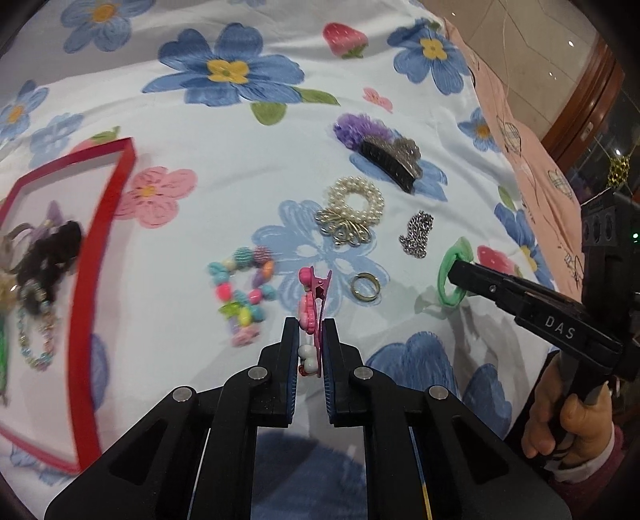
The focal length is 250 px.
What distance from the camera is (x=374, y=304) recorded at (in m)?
0.183

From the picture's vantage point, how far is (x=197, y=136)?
8.98 inches

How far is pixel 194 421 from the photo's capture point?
59mm

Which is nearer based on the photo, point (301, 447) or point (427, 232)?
point (301, 447)

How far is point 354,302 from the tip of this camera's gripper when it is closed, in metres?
0.061

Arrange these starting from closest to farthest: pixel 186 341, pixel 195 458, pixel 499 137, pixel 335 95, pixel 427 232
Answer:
pixel 195 458 < pixel 186 341 < pixel 427 232 < pixel 335 95 < pixel 499 137

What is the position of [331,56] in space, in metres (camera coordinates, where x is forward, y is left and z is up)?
(0.396, -0.049, 0.449)

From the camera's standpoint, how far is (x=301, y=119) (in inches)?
11.68

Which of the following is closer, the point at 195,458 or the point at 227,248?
the point at 195,458

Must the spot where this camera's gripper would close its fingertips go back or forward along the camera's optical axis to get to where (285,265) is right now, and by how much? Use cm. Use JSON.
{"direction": "forward", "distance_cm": 5.1}

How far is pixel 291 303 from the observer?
6.59 inches

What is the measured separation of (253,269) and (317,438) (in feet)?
0.394

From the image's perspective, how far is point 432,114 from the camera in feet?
1.512

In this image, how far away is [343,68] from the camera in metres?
0.415

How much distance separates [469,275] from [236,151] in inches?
9.42

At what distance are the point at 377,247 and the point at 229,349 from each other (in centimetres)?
14.9

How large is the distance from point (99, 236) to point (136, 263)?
4.0 cm

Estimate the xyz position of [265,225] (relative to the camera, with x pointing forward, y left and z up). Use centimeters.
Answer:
(19.4, 3.5, 3.0)

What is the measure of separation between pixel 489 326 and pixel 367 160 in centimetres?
24.2

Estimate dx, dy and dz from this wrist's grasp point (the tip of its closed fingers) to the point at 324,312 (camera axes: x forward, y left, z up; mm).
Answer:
(40, -11, 0)

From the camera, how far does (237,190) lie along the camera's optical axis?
20.5 cm

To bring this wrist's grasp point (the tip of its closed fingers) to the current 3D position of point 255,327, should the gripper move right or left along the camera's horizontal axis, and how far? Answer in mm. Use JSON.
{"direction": "left", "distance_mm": 34}

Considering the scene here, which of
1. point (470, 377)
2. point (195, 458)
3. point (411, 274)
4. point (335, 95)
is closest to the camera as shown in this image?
point (195, 458)

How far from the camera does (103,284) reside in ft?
0.436

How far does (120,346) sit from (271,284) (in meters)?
0.115

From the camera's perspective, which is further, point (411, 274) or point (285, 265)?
point (411, 274)

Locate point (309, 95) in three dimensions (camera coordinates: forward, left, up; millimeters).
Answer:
(351, 0, 286)
